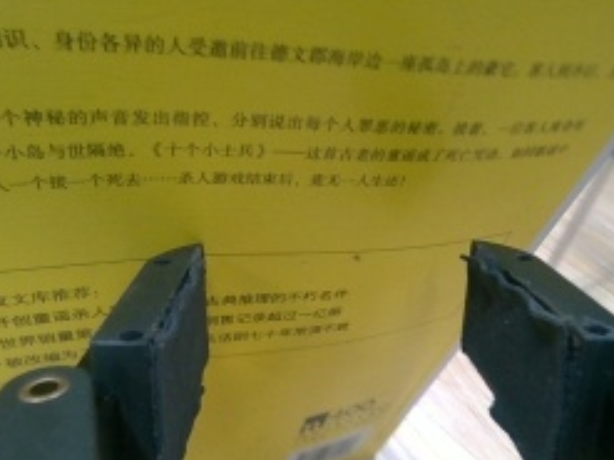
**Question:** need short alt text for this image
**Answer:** Gripper jaws in front of a yellow book cover

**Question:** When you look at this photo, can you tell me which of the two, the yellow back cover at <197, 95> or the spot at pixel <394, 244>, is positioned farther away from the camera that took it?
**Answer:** The spot at pixel <394, 244>

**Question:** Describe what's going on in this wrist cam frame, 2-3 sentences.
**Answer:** A yellow book cover printed with Chinese text fills most of the view, slightly blurry and seen at an angle. Two dark gripper jaws reach in from the lower left and lower right in front of it. A pale, wood-like surface shows at the right edge.

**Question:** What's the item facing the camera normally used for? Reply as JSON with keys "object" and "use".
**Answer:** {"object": "book", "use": "reading"}

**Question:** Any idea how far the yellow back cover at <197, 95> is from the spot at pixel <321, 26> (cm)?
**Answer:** 2.4 cm

